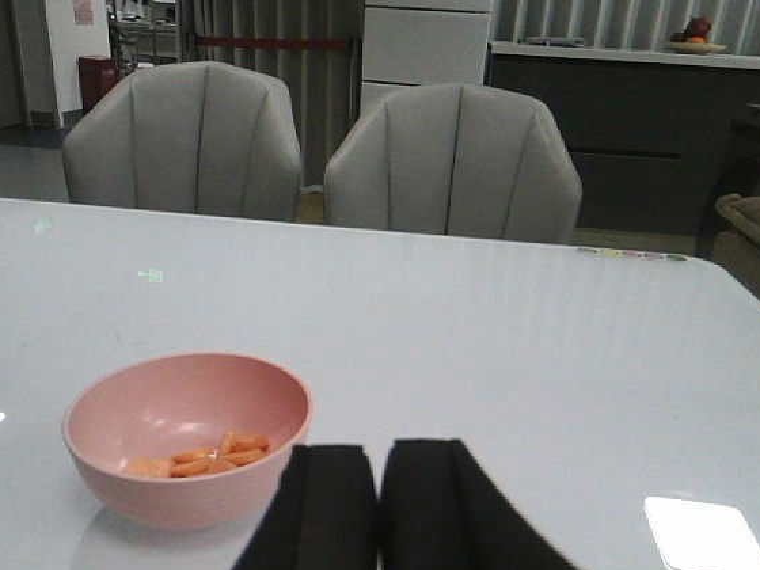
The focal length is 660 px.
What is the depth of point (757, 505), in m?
0.421
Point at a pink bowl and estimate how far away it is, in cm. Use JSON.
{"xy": [166, 406], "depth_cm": 42.6}
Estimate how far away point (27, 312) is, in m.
0.621
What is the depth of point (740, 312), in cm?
71.6
